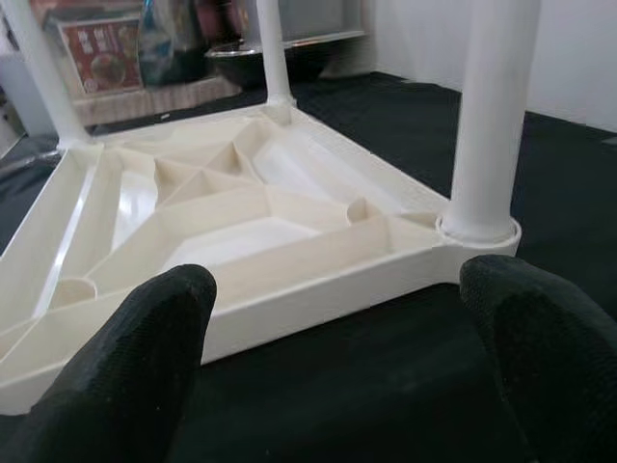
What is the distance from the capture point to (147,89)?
3.761 feet

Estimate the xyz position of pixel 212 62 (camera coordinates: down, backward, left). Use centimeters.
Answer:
(-43.1, -99.8, 25.6)

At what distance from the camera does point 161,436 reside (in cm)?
6.9

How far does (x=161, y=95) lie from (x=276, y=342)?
3.639 ft

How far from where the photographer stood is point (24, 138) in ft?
2.62

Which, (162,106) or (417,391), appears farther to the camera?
(162,106)

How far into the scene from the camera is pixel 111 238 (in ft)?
1.21

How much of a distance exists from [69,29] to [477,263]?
1.30m

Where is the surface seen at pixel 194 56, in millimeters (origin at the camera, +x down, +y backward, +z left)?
(-529, -1185, 360)

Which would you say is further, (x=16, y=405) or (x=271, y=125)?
(x=271, y=125)

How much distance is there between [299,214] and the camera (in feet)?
1.21

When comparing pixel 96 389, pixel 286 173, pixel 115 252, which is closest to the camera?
pixel 96 389

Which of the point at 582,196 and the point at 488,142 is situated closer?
the point at 488,142

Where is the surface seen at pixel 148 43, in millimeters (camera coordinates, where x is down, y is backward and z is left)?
(-534, -1114, 468)

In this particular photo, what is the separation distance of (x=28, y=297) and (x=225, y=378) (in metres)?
0.16

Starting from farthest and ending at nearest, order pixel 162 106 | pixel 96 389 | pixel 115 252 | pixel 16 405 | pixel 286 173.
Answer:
pixel 162 106, pixel 286 173, pixel 115 252, pixel 16 405, pixel 96 389

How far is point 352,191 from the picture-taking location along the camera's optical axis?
387 millimetres

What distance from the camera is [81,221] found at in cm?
36.2

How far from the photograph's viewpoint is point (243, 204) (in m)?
0.38

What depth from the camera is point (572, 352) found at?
6.6cm

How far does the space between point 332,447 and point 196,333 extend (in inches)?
5.76

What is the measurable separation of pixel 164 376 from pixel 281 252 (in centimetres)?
20.3

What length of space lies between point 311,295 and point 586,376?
0.19 metres
